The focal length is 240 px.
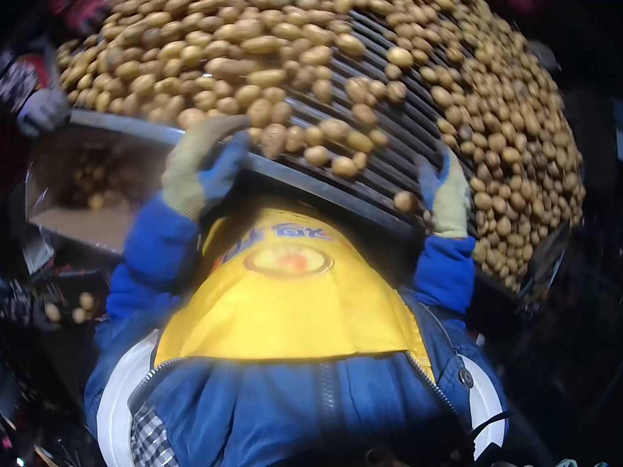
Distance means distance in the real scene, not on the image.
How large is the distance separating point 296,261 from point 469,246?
0.969 ft

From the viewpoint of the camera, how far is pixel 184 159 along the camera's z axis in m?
0.227

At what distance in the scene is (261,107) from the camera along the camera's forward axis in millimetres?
347

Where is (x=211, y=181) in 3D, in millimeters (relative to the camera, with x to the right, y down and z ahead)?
(-111, -60, 248)

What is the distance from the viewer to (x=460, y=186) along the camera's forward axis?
12.96 inches

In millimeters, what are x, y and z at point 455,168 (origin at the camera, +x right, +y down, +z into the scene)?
(238, -115, 337)

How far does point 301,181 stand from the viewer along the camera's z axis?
38.6 centimetres

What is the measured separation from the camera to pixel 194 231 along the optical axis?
0.866 ft

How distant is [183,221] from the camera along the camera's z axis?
0.254 m

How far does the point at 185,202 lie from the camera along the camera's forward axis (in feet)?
0.813

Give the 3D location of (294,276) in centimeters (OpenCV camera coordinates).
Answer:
(-1.4, 3.4, 18.8)

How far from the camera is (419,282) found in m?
0.363

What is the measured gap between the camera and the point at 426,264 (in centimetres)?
35.3
